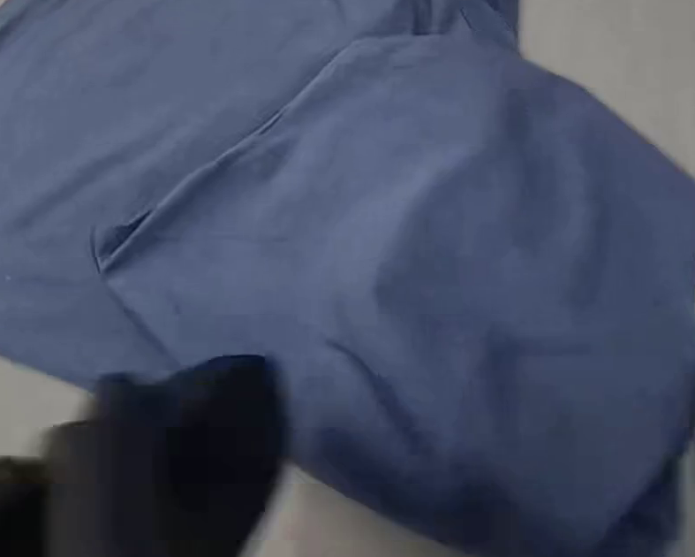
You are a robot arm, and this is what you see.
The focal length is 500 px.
**i need the depth for the surface at 686,16
Report lengths in cm. Tell me briefly.**
The camera is 19.1 cm from the surface at 686,16.

**What's the straight distance from the surface at 493,40 over to the surface at 73,369 in cm? Tell me briefly.**
Around 23.5 cm, point to point.

**how far away is the surface at 147,166 from the camera in this shot
Report lengths in cm. Tell me briefly.**
Somewhere near 24.2 cm.

